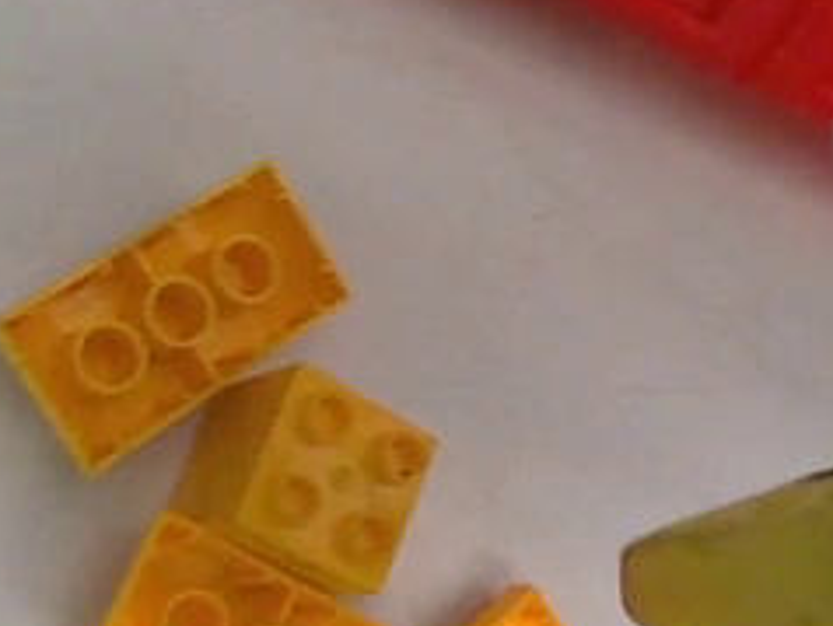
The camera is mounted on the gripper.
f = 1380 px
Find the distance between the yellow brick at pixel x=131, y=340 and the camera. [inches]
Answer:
Approx. 9.6 inches
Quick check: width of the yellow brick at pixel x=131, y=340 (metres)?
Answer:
Approx. 0.030 metres
